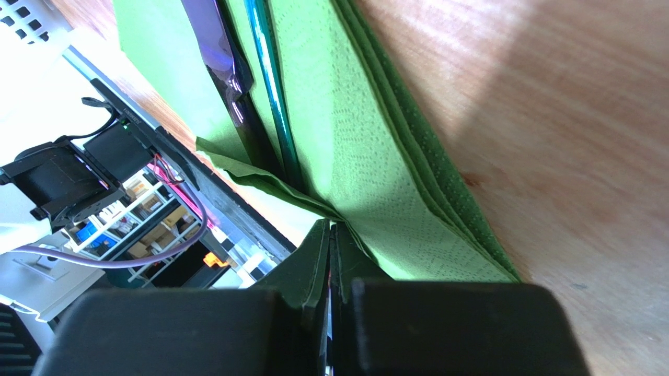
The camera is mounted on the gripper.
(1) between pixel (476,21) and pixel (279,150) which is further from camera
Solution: Pixel (279,150)
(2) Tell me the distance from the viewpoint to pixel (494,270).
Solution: About 82 millimeters
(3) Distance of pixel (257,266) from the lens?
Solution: About 818 millimeters
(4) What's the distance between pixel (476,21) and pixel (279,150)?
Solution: About 95 millimeters
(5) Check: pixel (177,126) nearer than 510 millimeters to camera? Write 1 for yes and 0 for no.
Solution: 1
